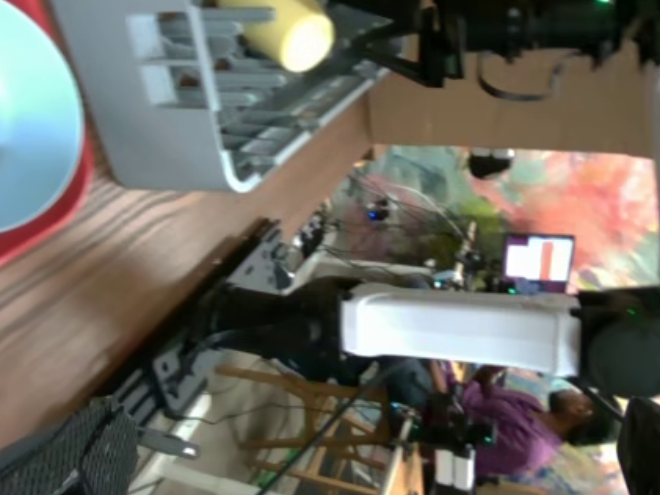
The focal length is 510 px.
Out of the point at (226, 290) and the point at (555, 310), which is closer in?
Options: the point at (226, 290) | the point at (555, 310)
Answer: the point at (555, 310)
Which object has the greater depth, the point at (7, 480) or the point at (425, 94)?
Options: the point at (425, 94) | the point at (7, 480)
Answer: the point at (425, 94)
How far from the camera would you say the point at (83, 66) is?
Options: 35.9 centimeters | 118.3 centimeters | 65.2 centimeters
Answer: 35.9 centimeters
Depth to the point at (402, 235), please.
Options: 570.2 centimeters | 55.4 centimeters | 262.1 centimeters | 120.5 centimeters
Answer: 262.1 centimeters
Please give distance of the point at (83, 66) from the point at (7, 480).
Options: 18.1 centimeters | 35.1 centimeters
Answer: 35.1 centimeters
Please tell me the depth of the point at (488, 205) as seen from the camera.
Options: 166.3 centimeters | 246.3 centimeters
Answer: 246.3 centimeters
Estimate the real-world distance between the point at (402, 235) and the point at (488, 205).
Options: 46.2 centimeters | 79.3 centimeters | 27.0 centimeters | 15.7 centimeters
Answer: 46.2 centimeters
